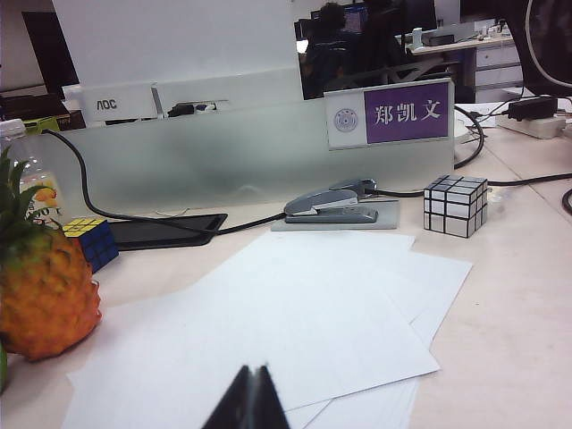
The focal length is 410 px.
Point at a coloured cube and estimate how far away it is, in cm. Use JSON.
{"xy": [456, 198], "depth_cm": 49.1}
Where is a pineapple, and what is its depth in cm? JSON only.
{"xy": [48, 290], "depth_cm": 37.6}
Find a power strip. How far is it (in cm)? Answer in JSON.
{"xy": [549, 127], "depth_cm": 80.9}
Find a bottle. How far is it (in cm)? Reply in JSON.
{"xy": [46, 209], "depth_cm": 66.4}
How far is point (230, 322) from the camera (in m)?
0.412
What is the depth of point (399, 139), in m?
0.631
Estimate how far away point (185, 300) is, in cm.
46.3
